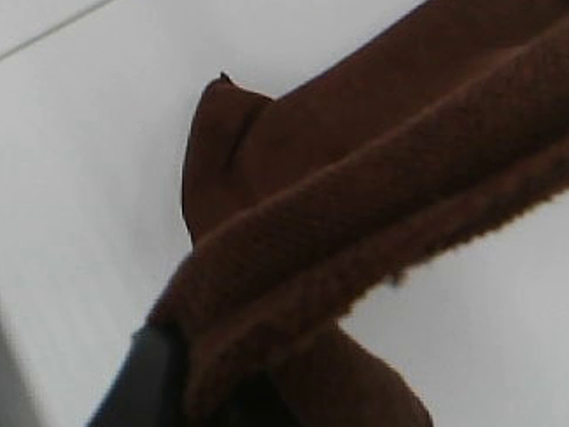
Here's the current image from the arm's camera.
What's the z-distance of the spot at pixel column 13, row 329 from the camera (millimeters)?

Maybe 489 millimeters.

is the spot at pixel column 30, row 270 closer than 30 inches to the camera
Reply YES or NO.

YES

